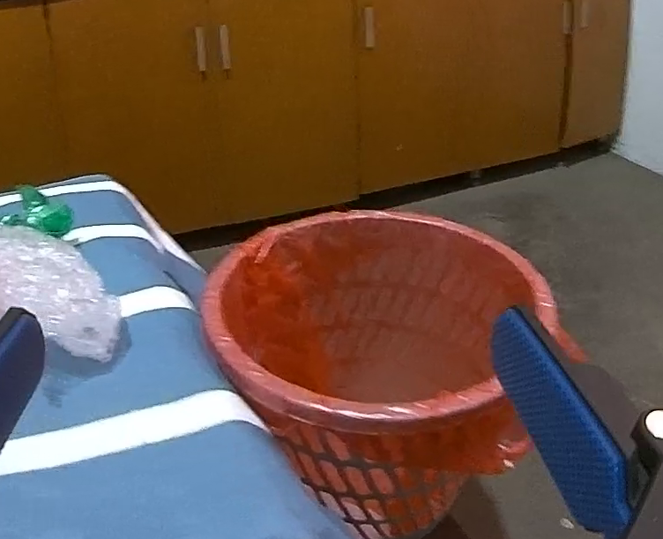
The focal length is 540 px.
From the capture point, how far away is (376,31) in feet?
4.235

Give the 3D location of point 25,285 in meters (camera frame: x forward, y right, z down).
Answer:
(0.322, -0.203, 0.018)

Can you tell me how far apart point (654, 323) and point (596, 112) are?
0.958 meters

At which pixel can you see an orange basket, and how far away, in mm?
(380,355), 595 mm

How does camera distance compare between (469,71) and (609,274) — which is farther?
(469,71)

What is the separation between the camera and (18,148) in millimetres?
1093

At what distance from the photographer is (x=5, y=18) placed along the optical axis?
3.071 feet

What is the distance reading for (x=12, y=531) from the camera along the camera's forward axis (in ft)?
0.750

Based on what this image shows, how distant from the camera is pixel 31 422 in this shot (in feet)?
0.973

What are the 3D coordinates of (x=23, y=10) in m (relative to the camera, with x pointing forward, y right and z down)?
(0.942, -0.672, -0.545)

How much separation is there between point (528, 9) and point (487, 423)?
4.836ft

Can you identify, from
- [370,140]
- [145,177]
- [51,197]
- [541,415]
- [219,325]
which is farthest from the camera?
[370,140]

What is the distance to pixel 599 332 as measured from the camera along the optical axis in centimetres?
109.1

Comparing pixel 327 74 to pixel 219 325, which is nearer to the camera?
pixel 219 325

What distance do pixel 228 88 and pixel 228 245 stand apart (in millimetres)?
419

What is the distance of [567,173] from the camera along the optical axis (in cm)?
174.9

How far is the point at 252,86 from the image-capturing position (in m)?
1.245

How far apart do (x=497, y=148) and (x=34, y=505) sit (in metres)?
1.629
